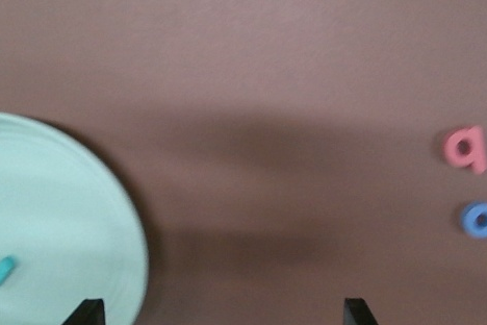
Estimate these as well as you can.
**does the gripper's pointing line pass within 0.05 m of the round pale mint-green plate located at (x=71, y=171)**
no

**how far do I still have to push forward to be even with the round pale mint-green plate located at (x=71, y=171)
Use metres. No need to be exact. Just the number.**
0.11

